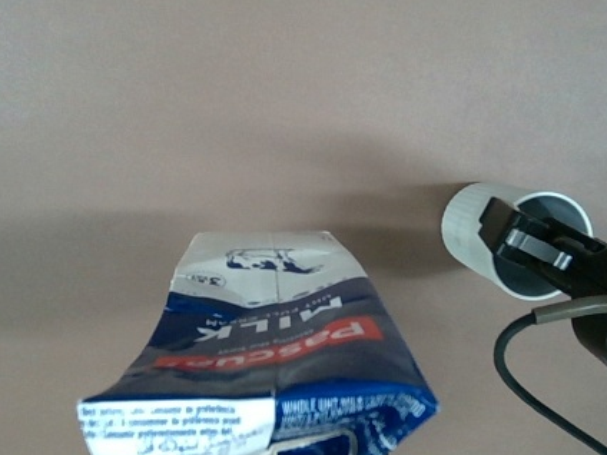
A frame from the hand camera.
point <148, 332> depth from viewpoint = 0.47 m
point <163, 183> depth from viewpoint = 0.45 m
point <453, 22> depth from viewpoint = 0.46 m
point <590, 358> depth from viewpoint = 0.52 m
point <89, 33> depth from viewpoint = 0.42 m
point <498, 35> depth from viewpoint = 0.46 m
